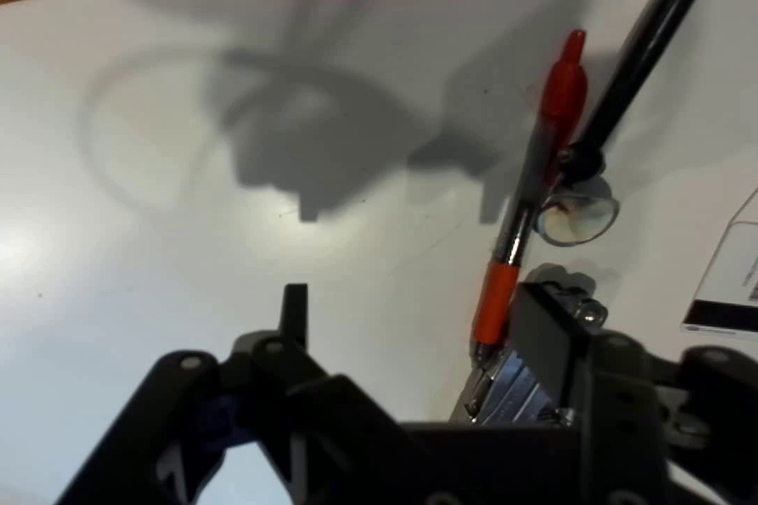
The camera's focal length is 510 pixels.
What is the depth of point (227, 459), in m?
0.270
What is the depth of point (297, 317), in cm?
13.8
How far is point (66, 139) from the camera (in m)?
0.203
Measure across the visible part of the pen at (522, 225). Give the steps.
Real span ~ 14.2 cm
Edge pixels: (479, 365), (584, 31)
Span in the image = sqrt((584 - 479)**2 + (365 - 31)**2) = 350 px
